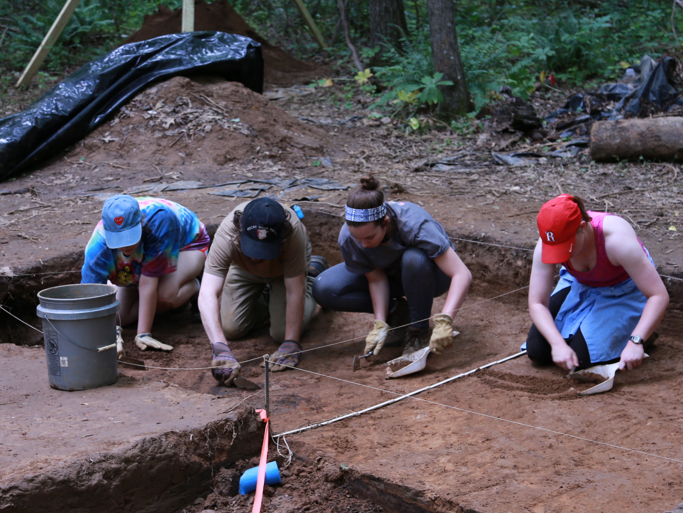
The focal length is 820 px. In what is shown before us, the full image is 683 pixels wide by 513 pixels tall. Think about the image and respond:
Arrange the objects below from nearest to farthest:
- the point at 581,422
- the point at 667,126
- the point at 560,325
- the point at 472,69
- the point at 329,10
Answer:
the point at 581,422, the point at 560,325, the point at 667,126, the point at 472,69, the point at 329,10

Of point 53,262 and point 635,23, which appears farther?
point 635,23

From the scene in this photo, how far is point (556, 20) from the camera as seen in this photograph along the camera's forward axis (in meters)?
9.79

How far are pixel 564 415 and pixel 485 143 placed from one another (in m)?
4.26

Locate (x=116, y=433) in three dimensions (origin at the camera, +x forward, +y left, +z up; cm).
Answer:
(322, 89, -70)

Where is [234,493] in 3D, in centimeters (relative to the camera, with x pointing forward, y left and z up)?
(330, 44, -96)

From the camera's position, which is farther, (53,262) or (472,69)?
(472,69)

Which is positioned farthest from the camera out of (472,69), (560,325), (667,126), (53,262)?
(472,69)

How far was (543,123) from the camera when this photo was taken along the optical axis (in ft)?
25.7

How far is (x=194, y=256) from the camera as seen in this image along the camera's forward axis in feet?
15.9

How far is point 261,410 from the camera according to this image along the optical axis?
3.50 metres

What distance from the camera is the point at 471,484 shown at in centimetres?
298

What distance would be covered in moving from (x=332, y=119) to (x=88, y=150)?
104 inches

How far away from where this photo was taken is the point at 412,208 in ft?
14.2

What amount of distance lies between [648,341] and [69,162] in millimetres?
5329

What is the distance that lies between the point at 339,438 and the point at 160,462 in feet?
2.55

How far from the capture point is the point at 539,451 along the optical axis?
10.6ft

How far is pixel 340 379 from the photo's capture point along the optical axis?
4.24m

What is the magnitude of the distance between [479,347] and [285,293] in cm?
116

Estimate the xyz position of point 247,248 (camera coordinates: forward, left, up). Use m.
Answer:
(3.96, 0.46, 0.04)

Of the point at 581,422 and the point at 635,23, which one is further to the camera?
the point at 635,23

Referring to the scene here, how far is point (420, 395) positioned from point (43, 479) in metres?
1.81

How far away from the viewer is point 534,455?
126 inches
